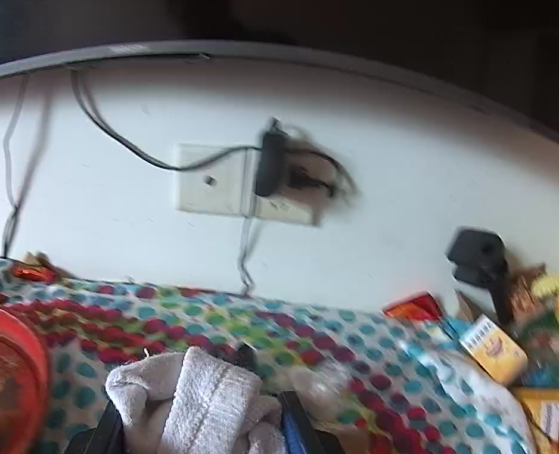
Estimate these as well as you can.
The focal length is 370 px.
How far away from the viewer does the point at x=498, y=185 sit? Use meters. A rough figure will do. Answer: I'd say 0.45 m.
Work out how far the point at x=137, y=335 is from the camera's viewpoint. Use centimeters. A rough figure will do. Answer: Around 39 cm.
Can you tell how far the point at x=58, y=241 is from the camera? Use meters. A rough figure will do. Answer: 0.46 m or so.
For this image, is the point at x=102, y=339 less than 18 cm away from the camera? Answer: nope
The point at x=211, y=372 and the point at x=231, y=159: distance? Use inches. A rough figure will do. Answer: ~14 in
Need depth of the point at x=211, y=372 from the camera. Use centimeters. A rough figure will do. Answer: The point at x=211, y=372 sits about 9 cm away.
